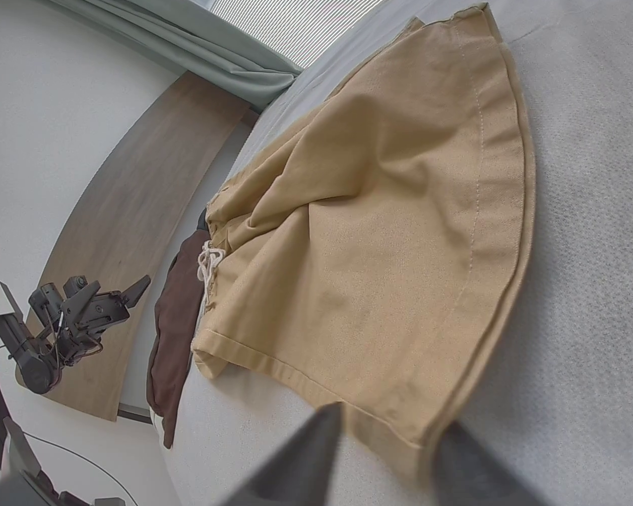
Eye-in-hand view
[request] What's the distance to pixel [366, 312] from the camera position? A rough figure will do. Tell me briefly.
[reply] 12 cm from the camera.
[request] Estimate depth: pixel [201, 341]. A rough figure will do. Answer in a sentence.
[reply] Pixel [201, 341] sits about 16 cm away.
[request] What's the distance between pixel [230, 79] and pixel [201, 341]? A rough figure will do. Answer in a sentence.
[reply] It comes to 130 cm.
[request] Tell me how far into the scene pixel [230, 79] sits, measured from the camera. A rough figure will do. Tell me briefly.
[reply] Roughly 109 cm.
